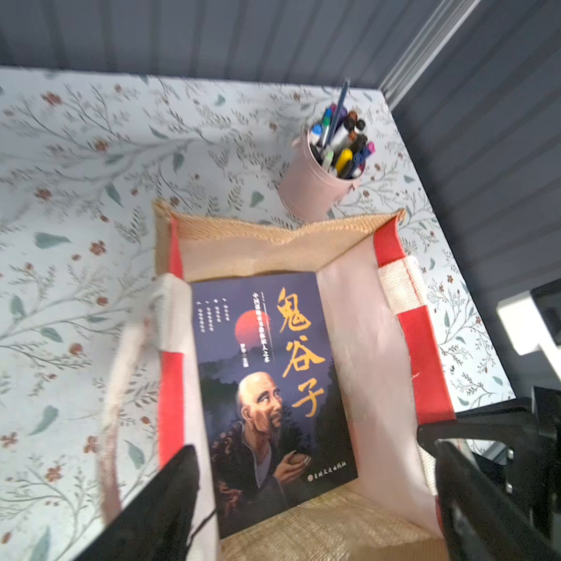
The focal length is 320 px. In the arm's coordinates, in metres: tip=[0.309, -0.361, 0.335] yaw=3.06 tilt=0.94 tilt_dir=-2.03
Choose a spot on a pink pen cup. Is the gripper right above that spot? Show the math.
Pink pen cup: pixel (322, 180)
Spot straight below the gripper: (205, 430)
Offset right in the picture: about 0.118 m
Offset up in the picture: about 0.286 m
Picture right, in the arm's axes = (cos(yaw), sin(yaw)) = (cos(3.06), sin(3.06)) = (-0.997, 0.082)
Picture up, in the arm's axes = (-sin(yaw), cos(yaw)) = (-0.082, -0.997)
Move = offset right * picture right + offset up * picture up = 0.118 * (-0.997, 0.082) + 0.286 * (-0.082, -0.997) = (-0.141, -0.275) m
Goal = tip + move = (0.309, -0.361) + (-0.141, -0.275) = (0.168, -0.636) m
Length of the move = sqrt((-0.141)^2 + (-0.275)^2) = 0.309 m
Lined up (within 0.02 m)? 0.309 >= 0.02, so no
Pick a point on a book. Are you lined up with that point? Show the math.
Book: pixel (270, 388)
Spot straight below the gripper: (205, 430)
Offset right in the picture: about 0.056 m
Offset up in the picture: about 0.033 m
Picture right, in the arm's axes = (cos(yaw), sin(yaw)) = (cos(3.06), sin(3.06)) = (-0.997, 0.082)
Picture up, in the arm's axes = (-sin(yaw), cos(yaw)) = (-0.082, -0.997)
Move = offset right * picture right + offset up * picture up = 0.056 * (-0.997, 0.082) + 0.033 * (-0.082, -0.997) = (-0.059, -0.028) m
Goal = tip + move = (0.309, -0.361) + (-0.059, -0.028) = (0.250, -0.389) m
Length of the move = sqrt((-0.059)^2 + (-0.028)^2) = 0.065 m
Lined up (within 0.02 m)? 0.065 >= 0.02, so no
